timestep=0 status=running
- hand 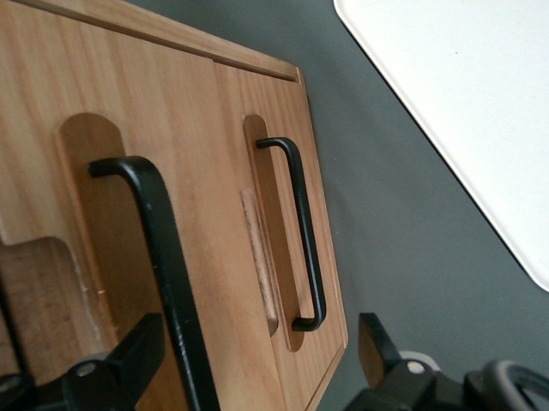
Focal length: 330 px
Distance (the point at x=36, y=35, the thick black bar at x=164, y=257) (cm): 10.4
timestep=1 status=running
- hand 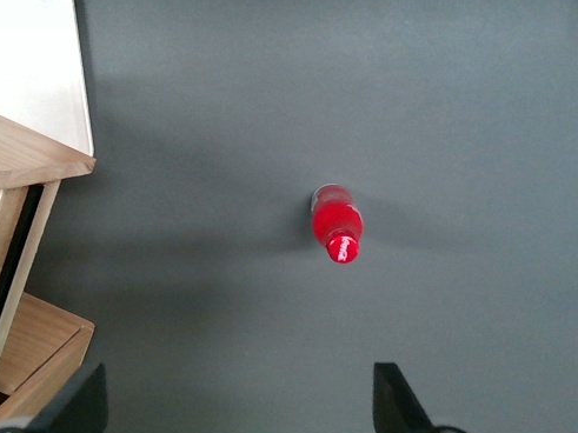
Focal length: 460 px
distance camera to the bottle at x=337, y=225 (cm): 42.5
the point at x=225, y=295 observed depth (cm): 62.0
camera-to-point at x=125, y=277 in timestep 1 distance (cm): 61.7
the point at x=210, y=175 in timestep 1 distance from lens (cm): 58.0
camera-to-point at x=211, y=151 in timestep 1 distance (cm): 57.3
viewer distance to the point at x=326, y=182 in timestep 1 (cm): 57.9
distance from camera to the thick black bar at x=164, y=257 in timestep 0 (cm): 13.7
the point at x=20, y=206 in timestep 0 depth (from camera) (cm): 12.0
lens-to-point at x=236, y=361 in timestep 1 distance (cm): 64.4
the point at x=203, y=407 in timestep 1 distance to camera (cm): 66.4
